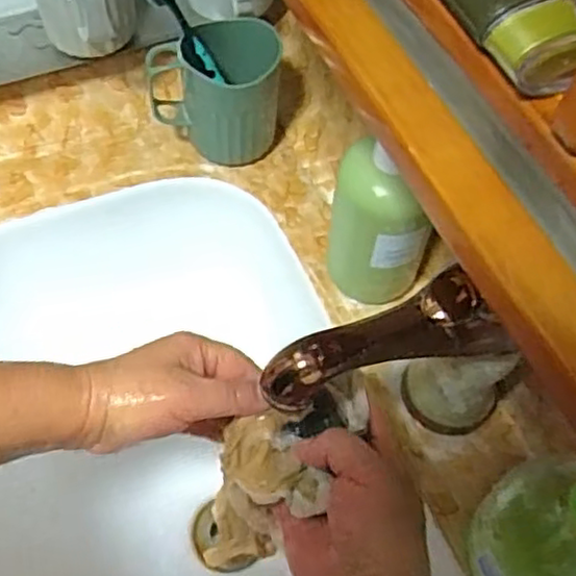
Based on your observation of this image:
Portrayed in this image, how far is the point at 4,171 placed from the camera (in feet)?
2.079

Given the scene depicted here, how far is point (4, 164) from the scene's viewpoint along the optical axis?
0.635 m

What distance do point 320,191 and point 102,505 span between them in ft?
1.107

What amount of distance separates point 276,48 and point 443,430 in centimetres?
32.3

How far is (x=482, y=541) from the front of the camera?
437 millimetres

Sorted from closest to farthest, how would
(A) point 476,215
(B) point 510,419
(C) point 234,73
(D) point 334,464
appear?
(A) point 476,215
(D) point 334,464
(B) point 510,419
(C) point 234,73

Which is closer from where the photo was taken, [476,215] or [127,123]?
[476,215]

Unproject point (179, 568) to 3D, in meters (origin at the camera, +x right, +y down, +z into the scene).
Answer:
(-0.091, 0.235, 0.599)

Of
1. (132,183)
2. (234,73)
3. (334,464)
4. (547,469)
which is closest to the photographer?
(334,464)

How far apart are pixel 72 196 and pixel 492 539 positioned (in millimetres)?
438

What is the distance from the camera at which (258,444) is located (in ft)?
1.344

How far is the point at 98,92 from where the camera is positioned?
666 mm

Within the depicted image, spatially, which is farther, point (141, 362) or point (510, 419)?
point (510, 419)

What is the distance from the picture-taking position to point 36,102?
65.0 cm

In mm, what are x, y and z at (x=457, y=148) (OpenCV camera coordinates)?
(68, -56, 284)

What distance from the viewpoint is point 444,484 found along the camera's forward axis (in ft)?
1.640

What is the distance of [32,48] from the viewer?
0.630m

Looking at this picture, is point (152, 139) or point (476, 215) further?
point (152, 139)

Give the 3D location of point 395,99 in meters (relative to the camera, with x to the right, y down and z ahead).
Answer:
(0.045, -0.080, 0.297)

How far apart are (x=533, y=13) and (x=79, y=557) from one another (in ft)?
1.764

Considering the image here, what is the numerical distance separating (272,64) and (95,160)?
0.201m

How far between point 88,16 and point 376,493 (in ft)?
1.442

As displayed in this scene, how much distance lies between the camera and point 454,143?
0.934ft
